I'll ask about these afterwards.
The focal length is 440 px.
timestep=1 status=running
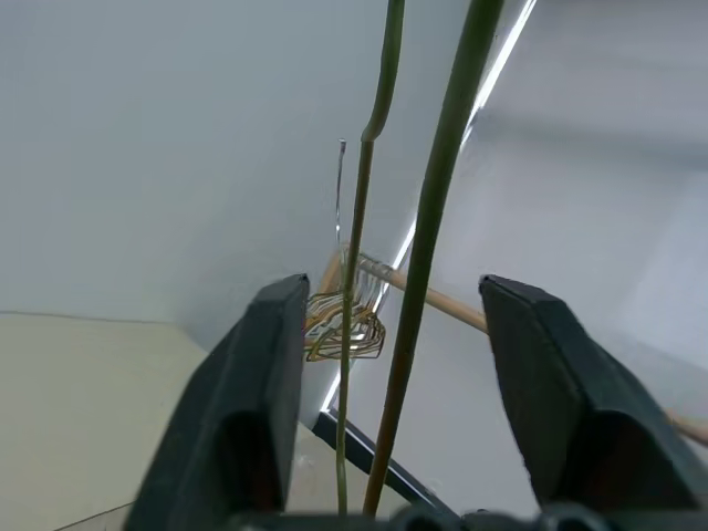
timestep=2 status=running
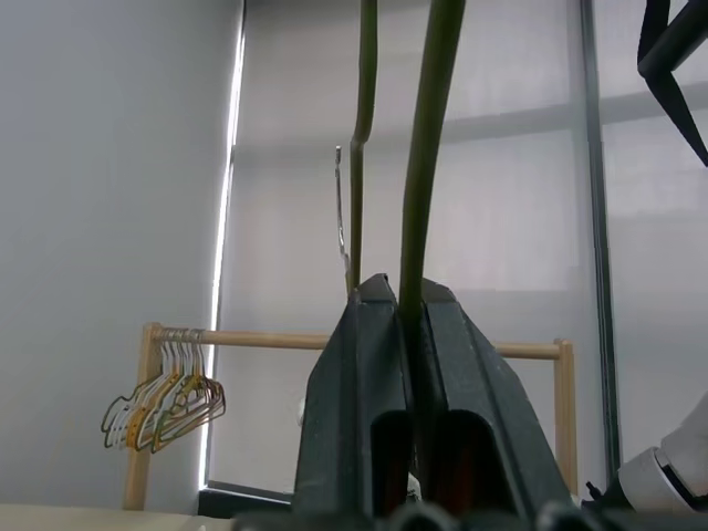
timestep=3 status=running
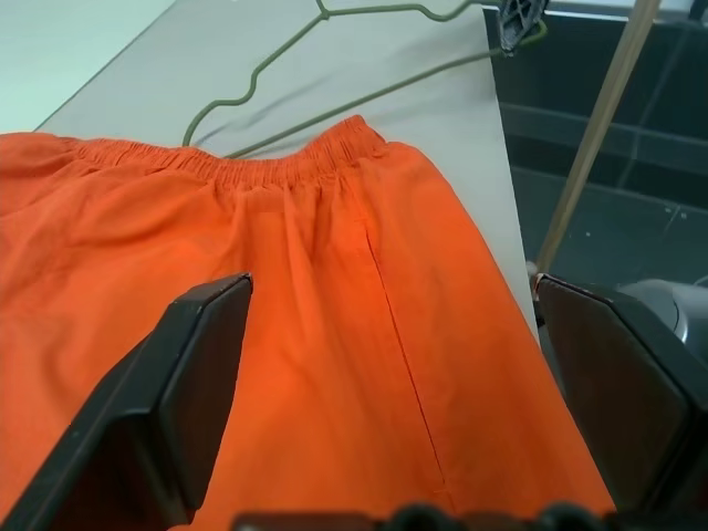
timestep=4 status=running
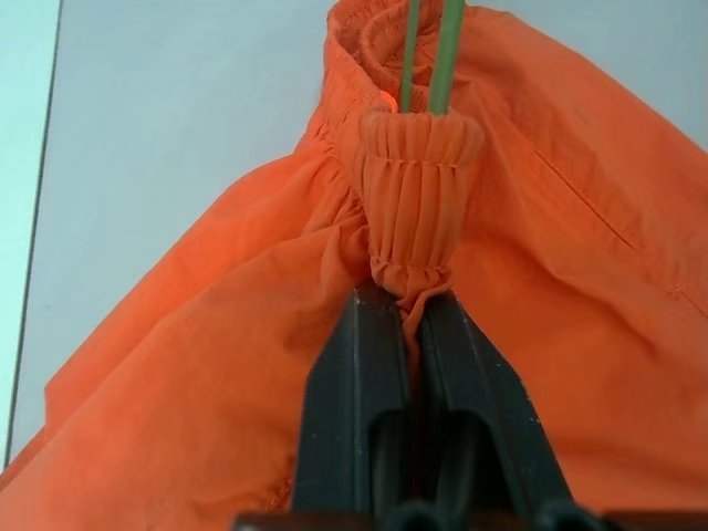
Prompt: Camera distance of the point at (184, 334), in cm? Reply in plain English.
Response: Maybe 9.0 cm.

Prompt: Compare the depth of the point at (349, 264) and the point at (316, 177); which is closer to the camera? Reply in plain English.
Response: Going with the point at (349, 264).

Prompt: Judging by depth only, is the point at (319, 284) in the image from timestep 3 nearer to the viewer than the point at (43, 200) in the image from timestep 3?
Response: Yes

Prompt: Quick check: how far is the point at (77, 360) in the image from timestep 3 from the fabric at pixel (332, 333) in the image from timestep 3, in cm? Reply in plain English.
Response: Around 12.0 cm.

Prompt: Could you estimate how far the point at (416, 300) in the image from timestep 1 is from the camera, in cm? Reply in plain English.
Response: Around 9.9 cm.

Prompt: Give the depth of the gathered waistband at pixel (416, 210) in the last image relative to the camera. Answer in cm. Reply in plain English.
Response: Depth: 7.2 cm.

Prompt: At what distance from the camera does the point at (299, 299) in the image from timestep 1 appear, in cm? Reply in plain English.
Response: It's roughly 8.7 cm from the lens.

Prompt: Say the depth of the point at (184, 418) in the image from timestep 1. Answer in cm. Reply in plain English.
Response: Its depth is about 6.5 cm.

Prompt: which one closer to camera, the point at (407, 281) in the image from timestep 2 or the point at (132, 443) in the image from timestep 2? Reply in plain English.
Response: Looks like the point at (407, 281) in the image from timestep 2.

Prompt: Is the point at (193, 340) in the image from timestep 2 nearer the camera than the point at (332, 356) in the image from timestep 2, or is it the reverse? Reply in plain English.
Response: That would be the point at (332, 356) in the image from timestep 2.

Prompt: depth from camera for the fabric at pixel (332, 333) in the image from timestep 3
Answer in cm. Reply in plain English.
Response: Around 20.4 cm.

